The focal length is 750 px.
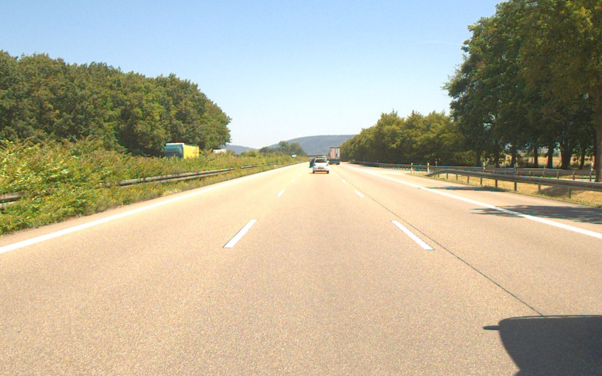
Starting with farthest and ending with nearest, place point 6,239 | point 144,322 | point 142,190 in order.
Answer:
point 142,190, point 6,239, point 144,322

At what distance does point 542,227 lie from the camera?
16.9m

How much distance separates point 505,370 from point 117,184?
21057 mm

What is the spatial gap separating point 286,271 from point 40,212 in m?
9.13

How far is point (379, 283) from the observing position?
363 inches

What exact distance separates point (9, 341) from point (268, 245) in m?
7.15

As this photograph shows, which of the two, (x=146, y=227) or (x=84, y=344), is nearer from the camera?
(x=84, y=344)

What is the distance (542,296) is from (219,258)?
507cm

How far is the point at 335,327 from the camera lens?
6934 millimetres

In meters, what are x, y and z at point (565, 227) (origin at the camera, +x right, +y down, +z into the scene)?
(6.05, 0.86, 16.96)

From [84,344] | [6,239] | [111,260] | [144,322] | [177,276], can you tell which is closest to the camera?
[84,344]

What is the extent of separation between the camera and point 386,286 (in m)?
9.17

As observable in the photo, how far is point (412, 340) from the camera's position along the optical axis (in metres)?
6.48

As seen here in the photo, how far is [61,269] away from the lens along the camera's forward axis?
1056 cm

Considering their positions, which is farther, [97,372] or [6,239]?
[6,239]

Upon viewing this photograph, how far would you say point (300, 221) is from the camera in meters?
18.2

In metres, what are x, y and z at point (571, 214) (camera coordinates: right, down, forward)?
(7.63, 0.71, 20.91)

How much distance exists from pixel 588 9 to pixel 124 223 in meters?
28.2

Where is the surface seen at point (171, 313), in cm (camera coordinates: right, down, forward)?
(-128, 118, 755)

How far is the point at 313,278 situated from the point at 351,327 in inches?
106

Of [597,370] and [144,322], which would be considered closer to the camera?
[597,370]

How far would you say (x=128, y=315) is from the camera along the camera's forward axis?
7.42 m

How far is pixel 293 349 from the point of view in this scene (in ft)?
20.2
